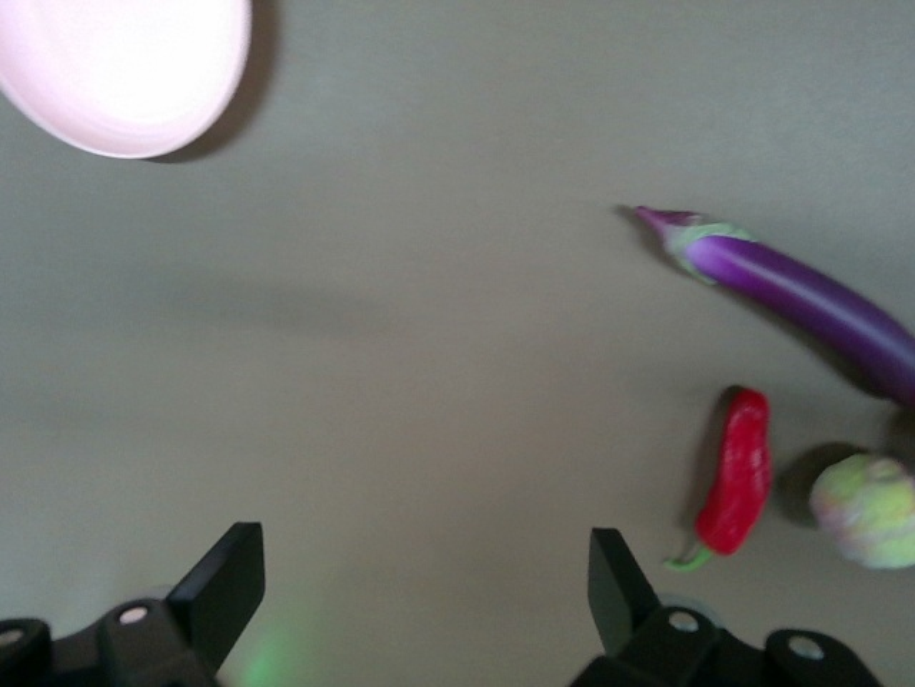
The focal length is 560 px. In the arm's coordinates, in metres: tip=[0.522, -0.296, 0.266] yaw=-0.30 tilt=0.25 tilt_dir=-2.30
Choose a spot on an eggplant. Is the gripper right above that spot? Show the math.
Eggplant: at (801, 294)
Spot straight below the gripper: (485, 321)
Error right in the image ~ 0.203 m
Error up in the image ~ 0.032 m
Image right, in the arm's axes = (cos(yaw), sin(yaw)) = (cos(-0.30), sin(-0.30)) = (0.955, -0.296)
Image up, in the arm's axes = (-sin(yaw), cos(yaw)) = (0.296, 0.955)
Move = error right * image right + error up * image up = 0.203 * (0.955, -0.296) + 0.032 * (0.296, 0.955) = (0.203, -0.030) m
Goal = tip + move = (0.522, -0.296) + (0.203, -0.030) = (0.725, -0.326) m
Distance to move = sqrt(0.203**2 + (-0.030)**2) = 0.205 m
Lined up (within 0.02 m)? 0.205 >= 0.02, so no
